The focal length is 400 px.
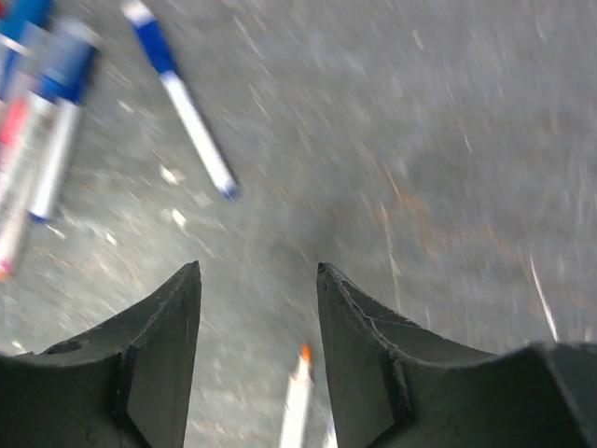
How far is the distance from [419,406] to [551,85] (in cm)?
23.4

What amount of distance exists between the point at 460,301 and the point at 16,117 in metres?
0.265

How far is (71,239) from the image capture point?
226mm

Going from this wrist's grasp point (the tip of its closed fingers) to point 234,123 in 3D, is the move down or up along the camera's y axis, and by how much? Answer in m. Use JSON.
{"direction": "up", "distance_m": 0.073}

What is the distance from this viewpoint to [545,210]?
23.6 centimetres

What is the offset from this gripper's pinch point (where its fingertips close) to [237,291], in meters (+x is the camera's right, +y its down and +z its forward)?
(-0.021, 0.022, 0.084)

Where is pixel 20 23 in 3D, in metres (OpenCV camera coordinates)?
(-0.148, -0.107, 0.201)

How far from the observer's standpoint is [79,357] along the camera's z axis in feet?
0.200

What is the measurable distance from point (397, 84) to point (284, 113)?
0.064 m

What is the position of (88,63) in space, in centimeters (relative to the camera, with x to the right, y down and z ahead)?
(-11.6, -8.9, 21.3)

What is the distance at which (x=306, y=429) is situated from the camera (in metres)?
0.242

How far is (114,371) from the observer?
5.9cm

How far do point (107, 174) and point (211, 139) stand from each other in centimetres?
6.3

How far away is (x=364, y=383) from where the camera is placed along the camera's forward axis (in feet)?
0.265

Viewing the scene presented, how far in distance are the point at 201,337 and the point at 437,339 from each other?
18.0 centimetres

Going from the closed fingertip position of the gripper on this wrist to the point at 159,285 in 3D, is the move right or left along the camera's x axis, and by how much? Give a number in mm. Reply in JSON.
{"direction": "left", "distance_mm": 67}

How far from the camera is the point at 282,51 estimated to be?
0.222 m

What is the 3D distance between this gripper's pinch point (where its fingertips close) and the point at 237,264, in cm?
8.5

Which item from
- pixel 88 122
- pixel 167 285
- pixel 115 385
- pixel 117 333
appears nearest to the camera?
pixel 115 385

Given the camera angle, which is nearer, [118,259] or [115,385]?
[115,385]

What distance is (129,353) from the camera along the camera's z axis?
6.8 centimetres

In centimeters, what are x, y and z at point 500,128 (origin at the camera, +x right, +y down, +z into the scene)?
(11.0, -5.3, 23.1)

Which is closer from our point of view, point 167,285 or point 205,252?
point 167,285

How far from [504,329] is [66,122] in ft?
0.896

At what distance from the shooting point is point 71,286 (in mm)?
228

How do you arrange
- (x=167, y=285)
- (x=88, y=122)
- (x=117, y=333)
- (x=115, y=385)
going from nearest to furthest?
(x=115, y=385)
(x=117, y=333)
(x=167, y=285)
(x=88, y=122)
